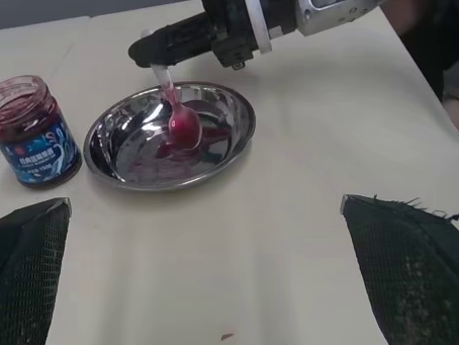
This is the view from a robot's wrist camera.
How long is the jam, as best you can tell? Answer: 3.5 inches
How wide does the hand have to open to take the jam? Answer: 2.1 inches
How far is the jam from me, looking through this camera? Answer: 11.5 inches
